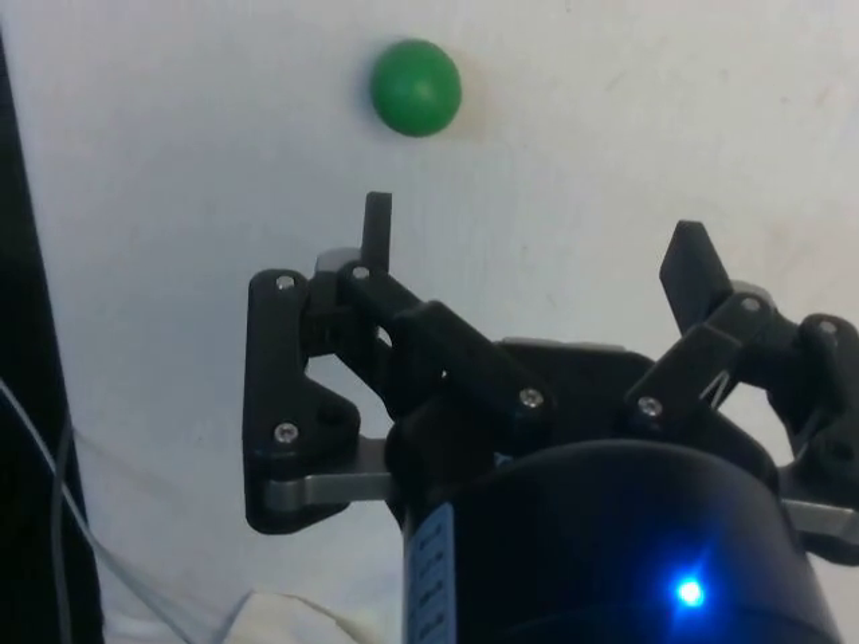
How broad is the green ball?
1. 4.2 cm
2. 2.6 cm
1
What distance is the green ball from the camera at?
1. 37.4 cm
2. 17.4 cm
1
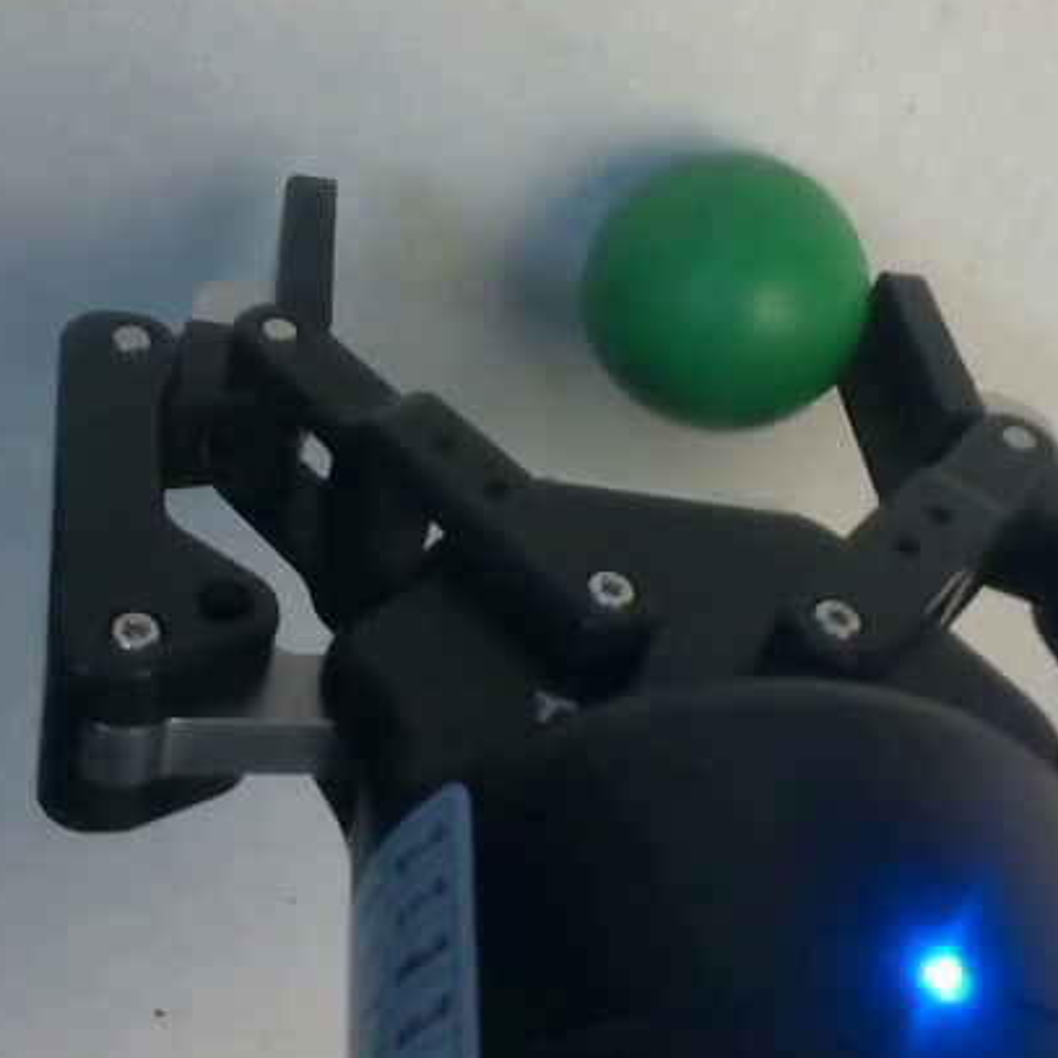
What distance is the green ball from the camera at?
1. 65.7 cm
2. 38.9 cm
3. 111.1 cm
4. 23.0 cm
4
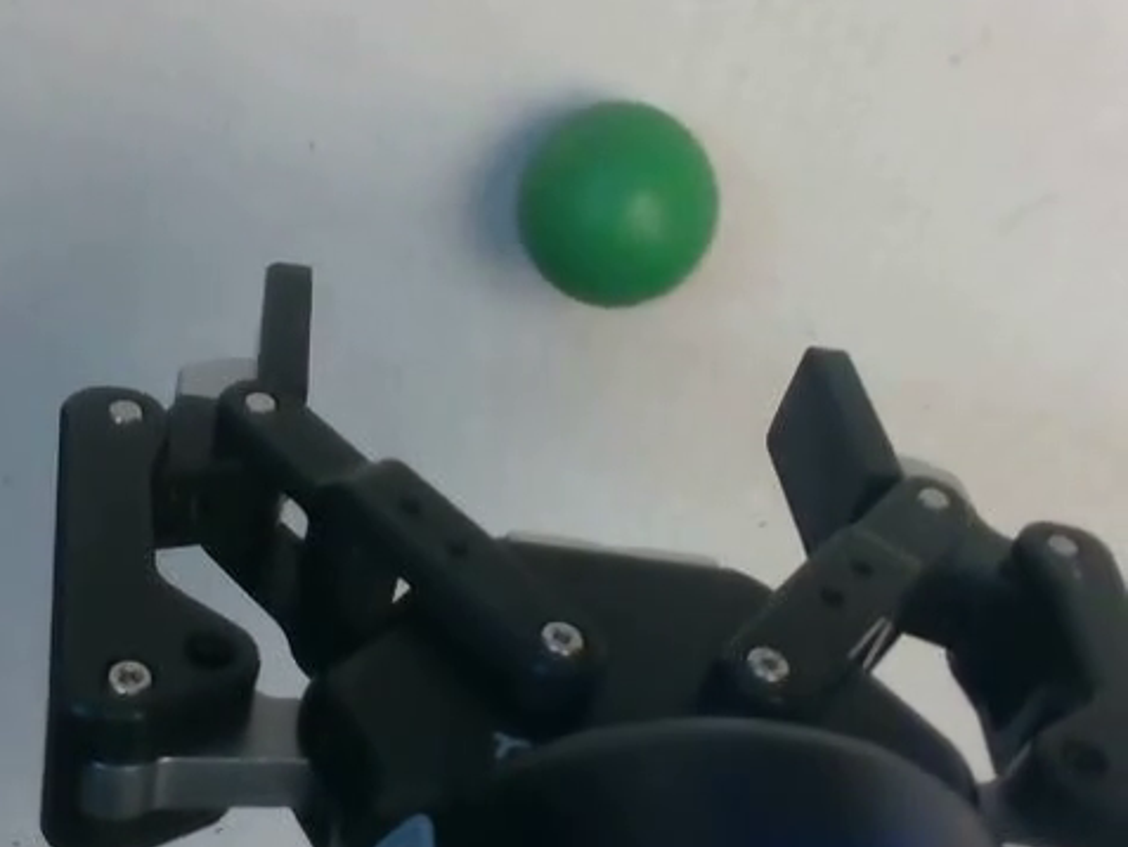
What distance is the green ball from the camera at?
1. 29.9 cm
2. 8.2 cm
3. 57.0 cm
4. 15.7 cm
1
